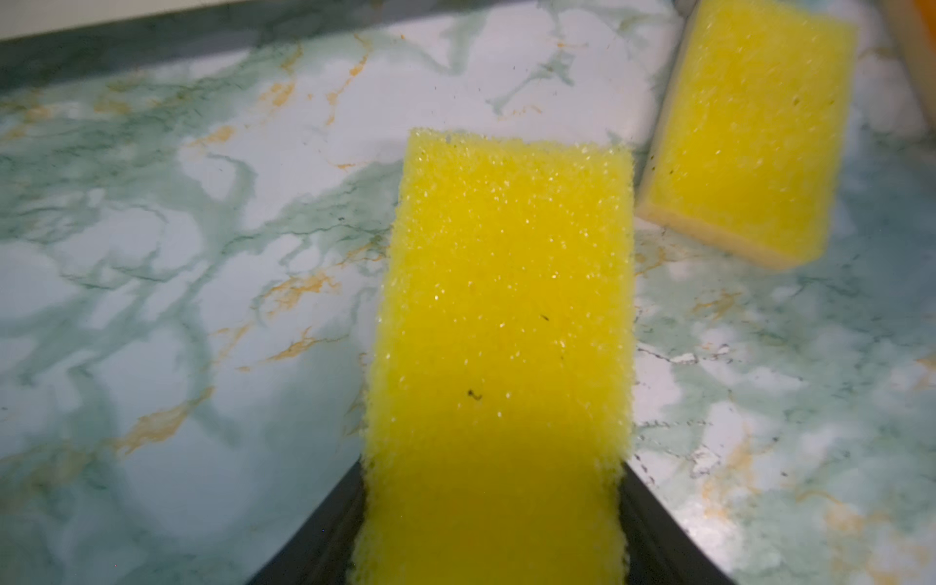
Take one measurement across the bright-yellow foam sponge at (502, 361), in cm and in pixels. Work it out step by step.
Real span ≈ 6.6 cm
Opposite edges: (375, 356), (631, 368)
Span in the image = √((631 - 375)² + (368 - 356)²) = 256 px
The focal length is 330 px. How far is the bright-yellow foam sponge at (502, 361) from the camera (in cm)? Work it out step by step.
Distance from the camera = focal length × real span / span in the image = 330 × 6.6 / 256 = 8.5 cm
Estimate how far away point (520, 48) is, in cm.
17.0
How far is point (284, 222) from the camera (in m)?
0.146
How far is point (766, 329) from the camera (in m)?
0.140
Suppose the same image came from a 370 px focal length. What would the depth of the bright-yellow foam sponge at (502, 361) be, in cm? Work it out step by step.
Distance from the camera = focal length × real span / span in the image = 370 × 6.6 / 256 = 9.5 cm
